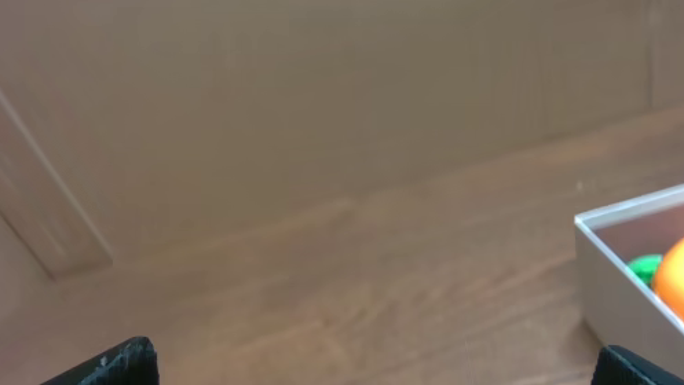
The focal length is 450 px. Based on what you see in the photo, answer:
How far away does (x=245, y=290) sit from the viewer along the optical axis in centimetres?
51.4

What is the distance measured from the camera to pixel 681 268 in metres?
0.23

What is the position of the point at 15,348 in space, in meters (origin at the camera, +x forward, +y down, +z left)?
(0.572, 0.192, 0.397)

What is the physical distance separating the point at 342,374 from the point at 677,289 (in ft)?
0.79

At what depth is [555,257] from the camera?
0.39m

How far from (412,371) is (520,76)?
1.343 ft

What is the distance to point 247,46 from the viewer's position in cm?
55.5

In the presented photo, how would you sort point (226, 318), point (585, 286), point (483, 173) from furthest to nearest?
point (483, 173)
point (226, 318)
point (585, 286)

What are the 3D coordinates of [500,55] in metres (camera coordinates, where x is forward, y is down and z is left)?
(0.554, -0.173, -0.201)

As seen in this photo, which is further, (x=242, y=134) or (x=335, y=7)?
(x=242, y=134)

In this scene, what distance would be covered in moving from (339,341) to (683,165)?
40.3 centimetres

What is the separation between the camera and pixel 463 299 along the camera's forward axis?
15.12 inches

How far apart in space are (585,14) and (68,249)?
0.79 meters

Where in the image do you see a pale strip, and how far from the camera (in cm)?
(19, 160), 62.9 cm

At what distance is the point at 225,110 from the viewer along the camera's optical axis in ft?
1.94

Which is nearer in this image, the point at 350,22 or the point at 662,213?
the point at 662,213

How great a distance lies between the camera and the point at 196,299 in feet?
1.76

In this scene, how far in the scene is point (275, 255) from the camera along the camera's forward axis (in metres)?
0.56
